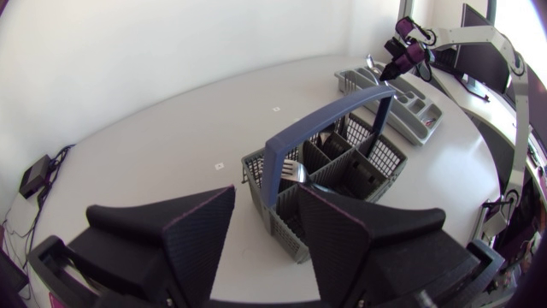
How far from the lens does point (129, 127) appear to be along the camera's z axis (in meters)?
0.518

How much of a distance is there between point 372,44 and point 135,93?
1279mm

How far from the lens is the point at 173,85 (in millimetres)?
614

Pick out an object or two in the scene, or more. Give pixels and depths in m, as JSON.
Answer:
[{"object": "blue-handled basket", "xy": [329, 115], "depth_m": 0.169}, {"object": "fork", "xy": [295, 169], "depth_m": 0.230}]

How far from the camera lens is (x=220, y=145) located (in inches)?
17.72

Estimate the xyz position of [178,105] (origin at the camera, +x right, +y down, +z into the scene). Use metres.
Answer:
(-0.285, -0.110, 0.581)

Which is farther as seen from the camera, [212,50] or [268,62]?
[268,62]

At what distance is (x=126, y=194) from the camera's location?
34.7 centimetres

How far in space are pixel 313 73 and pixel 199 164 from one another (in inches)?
21.26

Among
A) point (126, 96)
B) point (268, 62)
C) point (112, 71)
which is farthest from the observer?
point (268, 62)

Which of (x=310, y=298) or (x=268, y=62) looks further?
(x=268, y=62)

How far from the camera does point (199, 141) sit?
460mm

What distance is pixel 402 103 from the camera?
0.473 meters

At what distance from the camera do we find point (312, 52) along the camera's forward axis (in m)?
0.823

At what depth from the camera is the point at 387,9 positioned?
848 mm

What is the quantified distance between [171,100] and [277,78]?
385 millimetres

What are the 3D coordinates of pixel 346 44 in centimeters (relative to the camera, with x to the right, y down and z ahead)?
(43.6, -50.8, 88.9)

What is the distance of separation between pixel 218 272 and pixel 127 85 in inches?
24.10
